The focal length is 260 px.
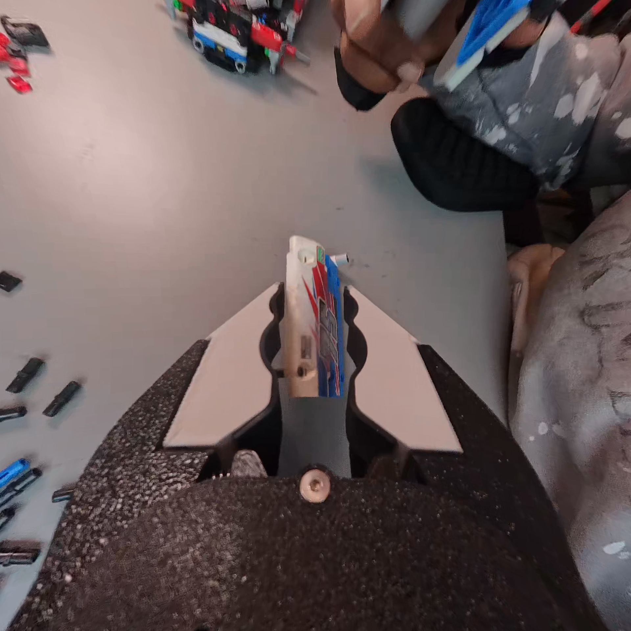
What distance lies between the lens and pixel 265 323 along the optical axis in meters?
0.104

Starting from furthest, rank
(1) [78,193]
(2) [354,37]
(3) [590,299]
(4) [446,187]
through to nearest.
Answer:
(4) [446,187] > (3) [590,299] > (1) [78,193] > (2) [354,37]

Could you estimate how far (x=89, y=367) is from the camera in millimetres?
132

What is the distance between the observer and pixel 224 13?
0.631 feet

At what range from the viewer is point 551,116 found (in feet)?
0.819

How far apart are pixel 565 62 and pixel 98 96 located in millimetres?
370

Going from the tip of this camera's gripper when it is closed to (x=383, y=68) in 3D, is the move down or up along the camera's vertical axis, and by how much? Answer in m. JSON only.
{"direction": "up", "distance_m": 0.143}

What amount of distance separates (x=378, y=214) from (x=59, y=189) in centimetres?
21.4

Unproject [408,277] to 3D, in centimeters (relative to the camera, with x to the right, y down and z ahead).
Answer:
(7.6, -3.1, 21.6)

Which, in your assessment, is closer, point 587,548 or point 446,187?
point 587,548

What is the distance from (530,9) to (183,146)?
0.628ft

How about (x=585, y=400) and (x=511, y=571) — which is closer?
(x=511, y=571)

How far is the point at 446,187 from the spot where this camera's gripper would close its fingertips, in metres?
0.179

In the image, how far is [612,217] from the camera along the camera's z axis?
201 mm

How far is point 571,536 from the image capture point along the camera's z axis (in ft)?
0.555

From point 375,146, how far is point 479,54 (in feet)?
0.517

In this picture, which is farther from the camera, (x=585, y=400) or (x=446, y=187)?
(x=446, y=187)

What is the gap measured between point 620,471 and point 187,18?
436 millimetres

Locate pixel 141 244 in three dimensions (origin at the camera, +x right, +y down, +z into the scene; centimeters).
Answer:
(-10.3, -4.2, 15.7)

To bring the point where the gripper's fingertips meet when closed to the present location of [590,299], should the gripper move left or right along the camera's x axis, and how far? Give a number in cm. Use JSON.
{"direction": "right", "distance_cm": 18.9}

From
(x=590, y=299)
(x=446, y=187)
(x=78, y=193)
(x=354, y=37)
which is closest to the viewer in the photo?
(x=354, y=37)

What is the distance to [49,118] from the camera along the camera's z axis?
6.31 inches

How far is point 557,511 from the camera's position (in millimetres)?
181

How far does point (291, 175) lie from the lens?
0.208 m

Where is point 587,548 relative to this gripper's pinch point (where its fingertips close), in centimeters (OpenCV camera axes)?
(16.5, 15.6, 0.8)

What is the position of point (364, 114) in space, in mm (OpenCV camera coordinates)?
(48, -196, 258)

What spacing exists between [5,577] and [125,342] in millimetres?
97
